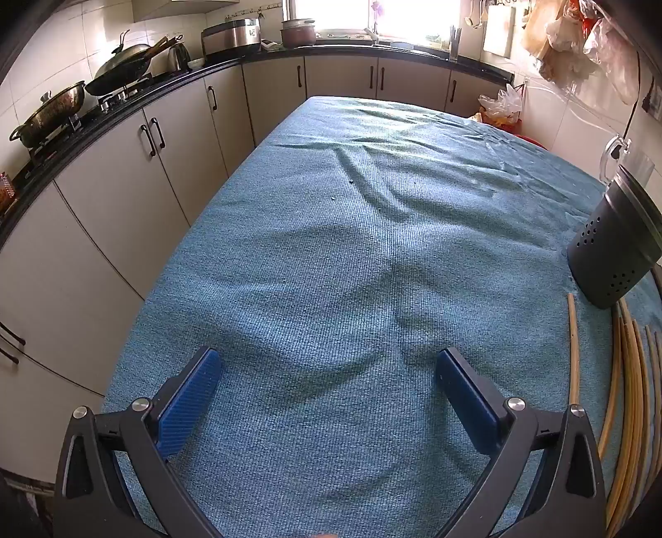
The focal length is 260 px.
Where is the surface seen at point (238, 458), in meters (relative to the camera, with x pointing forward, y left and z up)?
(0.081, 0.038, -0.077)

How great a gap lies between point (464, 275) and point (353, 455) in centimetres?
11.7

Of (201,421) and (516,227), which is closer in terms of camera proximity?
(201,421)

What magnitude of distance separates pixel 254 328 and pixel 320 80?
1.368 meters

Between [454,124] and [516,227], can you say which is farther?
[454,124]

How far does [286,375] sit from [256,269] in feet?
0.206

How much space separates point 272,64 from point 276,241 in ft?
4.503

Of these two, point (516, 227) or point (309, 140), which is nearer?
point (516, 227)

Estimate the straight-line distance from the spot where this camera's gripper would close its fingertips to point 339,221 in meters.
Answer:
0.078

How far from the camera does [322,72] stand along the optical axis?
3.231 feet

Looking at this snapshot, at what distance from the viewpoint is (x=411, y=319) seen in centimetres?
12.3

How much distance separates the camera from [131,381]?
9.5 centimetres

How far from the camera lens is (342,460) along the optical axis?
8.3 cm

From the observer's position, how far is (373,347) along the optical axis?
0.375ft

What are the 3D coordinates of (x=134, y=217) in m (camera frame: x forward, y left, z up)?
(0.643, 0.642, 0.190)

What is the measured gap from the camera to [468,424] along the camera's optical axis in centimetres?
7.2

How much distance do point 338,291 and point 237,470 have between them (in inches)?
3.98

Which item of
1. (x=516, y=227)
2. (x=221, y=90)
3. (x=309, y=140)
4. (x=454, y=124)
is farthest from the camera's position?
(x=221, y=90)

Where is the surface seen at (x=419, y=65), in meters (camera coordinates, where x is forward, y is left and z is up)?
(0.853, -0.436, 1.014)

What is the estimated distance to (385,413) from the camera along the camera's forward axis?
96 mm

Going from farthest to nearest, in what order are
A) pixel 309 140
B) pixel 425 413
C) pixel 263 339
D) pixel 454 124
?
1. pixel 454 124
2. pixel 309 140
3. pixel 263 339
4. pixel 425 413

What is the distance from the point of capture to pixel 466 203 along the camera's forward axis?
18.3cm

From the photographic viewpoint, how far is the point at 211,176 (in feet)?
3.451

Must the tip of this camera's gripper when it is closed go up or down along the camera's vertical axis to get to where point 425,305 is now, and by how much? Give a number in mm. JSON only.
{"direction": "up", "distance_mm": 19}

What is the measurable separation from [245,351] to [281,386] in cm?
2.4

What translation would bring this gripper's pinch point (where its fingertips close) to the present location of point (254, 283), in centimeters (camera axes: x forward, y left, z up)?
(0.4, 4.1, 3.1)

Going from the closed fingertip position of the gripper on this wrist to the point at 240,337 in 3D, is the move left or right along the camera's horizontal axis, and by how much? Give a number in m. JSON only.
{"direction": "left", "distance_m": 0.042}
